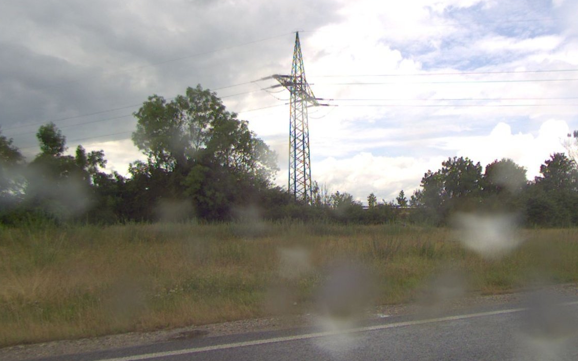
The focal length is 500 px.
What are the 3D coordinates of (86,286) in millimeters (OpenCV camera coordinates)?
(-3407, 1720, 8526)

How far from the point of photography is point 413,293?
8.94 metres

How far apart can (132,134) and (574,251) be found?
119 feet

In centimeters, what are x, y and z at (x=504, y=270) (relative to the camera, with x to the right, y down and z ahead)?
(521, 209, 1198)

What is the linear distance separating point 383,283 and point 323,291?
68.9 inches

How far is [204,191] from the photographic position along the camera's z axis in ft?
138

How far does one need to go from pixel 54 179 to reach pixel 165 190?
10199 millimetres

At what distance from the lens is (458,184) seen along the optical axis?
79.1 metres

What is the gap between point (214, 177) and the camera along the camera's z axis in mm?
45738

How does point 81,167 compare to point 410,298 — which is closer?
point 410,298

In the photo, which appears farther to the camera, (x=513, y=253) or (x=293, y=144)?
(x=293, y=144)

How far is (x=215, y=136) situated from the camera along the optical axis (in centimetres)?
4325

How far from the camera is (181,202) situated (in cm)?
4424

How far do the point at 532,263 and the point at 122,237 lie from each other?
1866 centimetres

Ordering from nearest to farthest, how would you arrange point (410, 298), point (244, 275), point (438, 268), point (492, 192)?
point (410, 298)
point (244, 275)
point (438, 268)
point (492, 192)

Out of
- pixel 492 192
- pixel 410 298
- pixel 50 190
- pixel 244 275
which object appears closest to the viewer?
pixel 410 298

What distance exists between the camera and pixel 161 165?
48.0 m

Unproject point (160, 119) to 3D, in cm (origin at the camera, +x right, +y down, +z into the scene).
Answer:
(-1086, -492, 4320)

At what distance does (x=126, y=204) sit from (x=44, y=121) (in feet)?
35.9

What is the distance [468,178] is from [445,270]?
236 ft

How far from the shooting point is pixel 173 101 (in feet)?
156

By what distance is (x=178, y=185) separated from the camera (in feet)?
147
